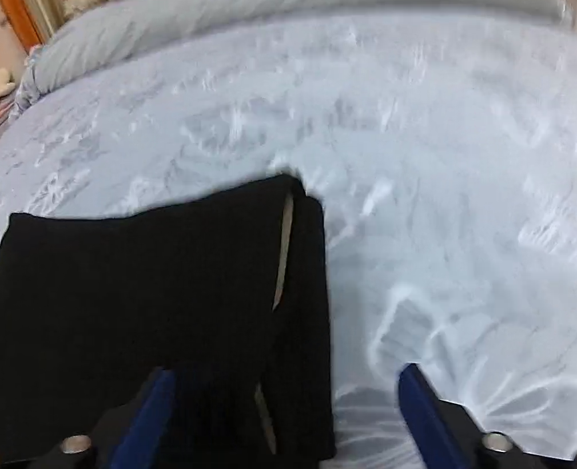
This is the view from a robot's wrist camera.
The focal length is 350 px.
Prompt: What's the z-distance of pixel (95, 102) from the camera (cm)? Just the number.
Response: 65.7

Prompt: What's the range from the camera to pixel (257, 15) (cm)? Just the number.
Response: 78.1

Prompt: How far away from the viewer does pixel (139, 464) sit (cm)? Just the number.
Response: 7.1

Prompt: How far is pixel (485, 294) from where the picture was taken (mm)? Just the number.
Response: 187

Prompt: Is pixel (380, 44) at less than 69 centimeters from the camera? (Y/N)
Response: Y.

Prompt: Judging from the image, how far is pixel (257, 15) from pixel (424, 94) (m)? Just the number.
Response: 0.623

